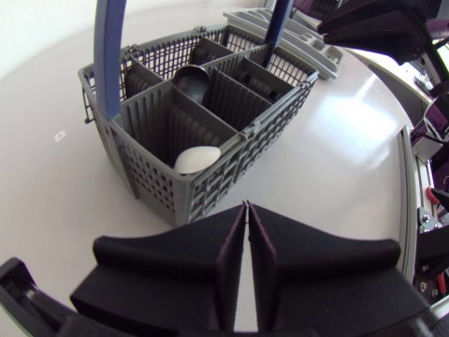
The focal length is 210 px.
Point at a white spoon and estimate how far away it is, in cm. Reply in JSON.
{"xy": [198, 158], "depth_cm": 11.5}
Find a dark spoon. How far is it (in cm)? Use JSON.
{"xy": [190, 80], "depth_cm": 16.0}
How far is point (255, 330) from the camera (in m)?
0.149
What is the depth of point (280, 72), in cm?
27.1
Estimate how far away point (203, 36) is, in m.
0.236
